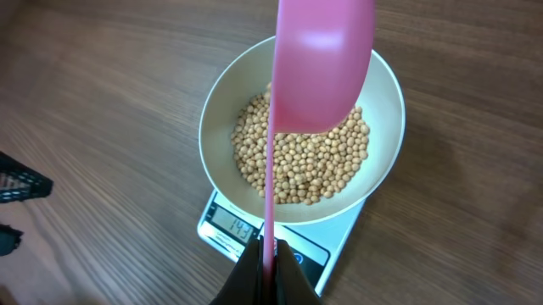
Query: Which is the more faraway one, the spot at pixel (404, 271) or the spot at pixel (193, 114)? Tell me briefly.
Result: My answer is the spot at pixel (193, 114).
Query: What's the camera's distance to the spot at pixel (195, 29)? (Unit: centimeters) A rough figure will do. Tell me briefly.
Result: Roughly 43 centimeters.
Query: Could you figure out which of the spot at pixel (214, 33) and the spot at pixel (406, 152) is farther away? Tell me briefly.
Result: I think the spot at pixel (214, 33).
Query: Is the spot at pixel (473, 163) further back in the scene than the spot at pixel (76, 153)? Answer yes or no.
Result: no
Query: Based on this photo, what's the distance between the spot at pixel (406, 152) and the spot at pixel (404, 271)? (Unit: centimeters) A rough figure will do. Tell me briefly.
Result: Roughly 12 centimeters in a straight line.
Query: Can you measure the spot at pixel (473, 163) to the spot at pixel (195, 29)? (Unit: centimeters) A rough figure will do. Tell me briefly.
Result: Roughly 41 centimeters.
